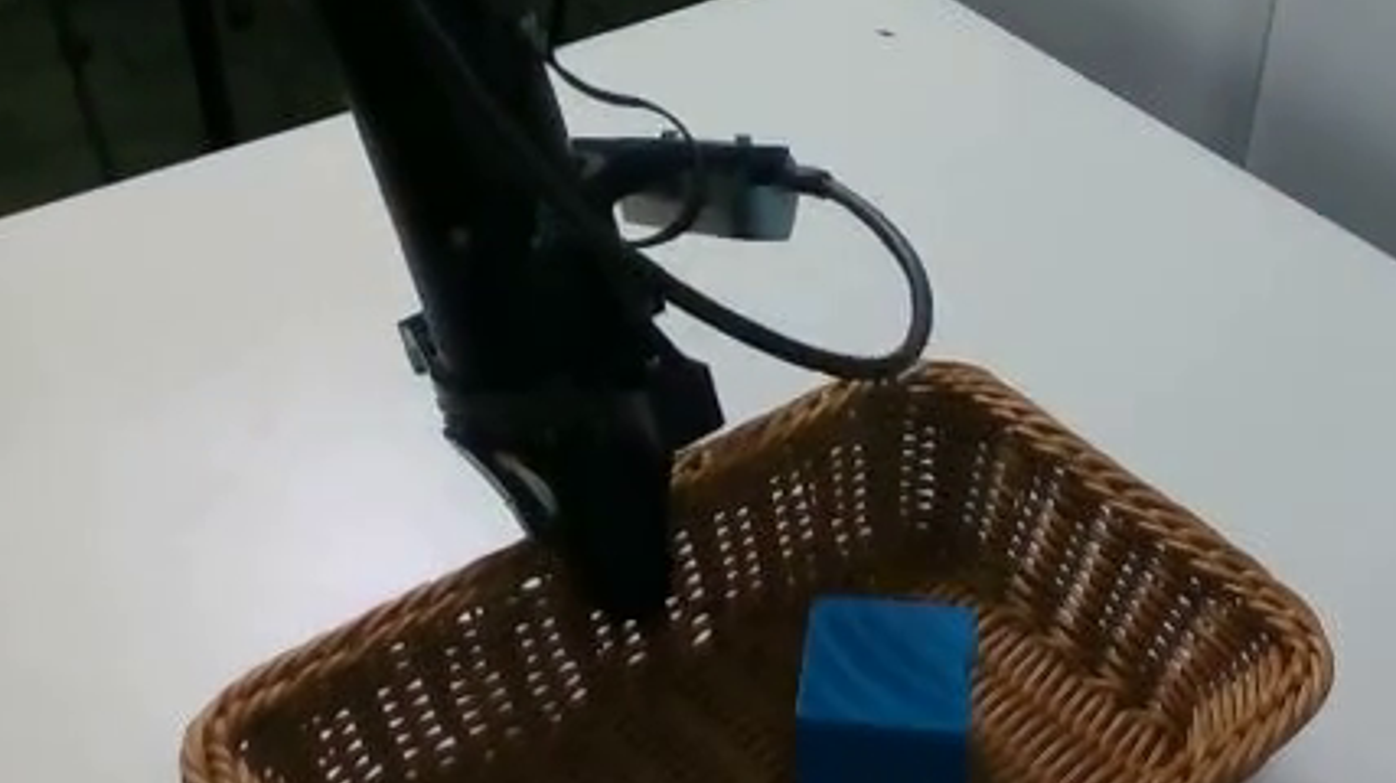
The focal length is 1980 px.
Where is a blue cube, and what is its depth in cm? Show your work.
Pixel: (888, 663)
Opposite edges: (796, 712), (969, 724)
Apparent span = √((969 - 796)² + (724 - 712)²) = 173 px
True span ≈ 4.8 cm
Distance from the camera = focal length × true span / apparent span = 1980 × 4.8 / 173 = 54.9 cm
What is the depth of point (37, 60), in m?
2.457
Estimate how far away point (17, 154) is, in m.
2.281
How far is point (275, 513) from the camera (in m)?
0.714
